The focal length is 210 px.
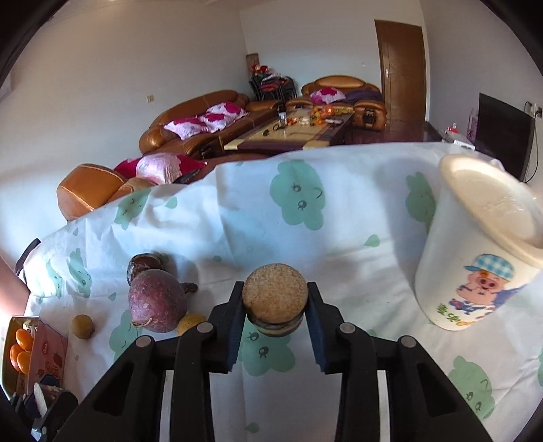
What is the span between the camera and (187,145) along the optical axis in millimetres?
1702

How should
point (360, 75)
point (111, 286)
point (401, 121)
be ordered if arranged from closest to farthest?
point (111, 286) < point (360, 75) < point (401, 121)

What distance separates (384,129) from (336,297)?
11.348 ft

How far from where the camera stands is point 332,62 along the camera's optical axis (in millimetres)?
2727

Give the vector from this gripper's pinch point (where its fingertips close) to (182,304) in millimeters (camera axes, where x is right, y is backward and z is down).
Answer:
(-67, -5, 14)

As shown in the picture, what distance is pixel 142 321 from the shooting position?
0.371 ft

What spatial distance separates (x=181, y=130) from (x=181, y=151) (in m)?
0.475

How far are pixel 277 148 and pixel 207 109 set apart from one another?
1826mm

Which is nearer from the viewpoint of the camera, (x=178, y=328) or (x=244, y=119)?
(x=178, y=328)

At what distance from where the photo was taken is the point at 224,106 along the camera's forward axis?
242.0 cm

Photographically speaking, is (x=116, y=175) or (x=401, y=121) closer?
(x=116, y=175)

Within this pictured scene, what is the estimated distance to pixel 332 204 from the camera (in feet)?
0.541

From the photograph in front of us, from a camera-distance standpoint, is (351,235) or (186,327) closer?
(186,327)

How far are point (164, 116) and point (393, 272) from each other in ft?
9.047

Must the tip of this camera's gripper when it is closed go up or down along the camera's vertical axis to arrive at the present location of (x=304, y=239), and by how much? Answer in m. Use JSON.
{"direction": "up", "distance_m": 0.032}

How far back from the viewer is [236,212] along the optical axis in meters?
0.166

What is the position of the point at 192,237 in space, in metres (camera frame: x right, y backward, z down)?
(-0.068, -0.166, 0.003)

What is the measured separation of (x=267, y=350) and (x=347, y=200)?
0.130m

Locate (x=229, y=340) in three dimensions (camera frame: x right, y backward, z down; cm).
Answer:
(-1.8, -7.4, 4.2)

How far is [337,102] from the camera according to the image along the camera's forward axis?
2.530m

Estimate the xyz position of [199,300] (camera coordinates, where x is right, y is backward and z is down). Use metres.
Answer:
(-0.062, -0.159, 0.055)

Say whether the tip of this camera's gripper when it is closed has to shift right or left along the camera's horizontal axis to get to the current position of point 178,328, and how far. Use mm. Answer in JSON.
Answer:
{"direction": "left", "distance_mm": 67}

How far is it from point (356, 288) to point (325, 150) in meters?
0.128

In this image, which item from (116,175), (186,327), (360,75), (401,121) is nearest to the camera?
(186,327)

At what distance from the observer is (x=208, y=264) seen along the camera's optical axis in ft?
0.567

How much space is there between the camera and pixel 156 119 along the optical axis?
202.0cm

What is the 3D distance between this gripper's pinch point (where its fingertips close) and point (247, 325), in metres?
0.035
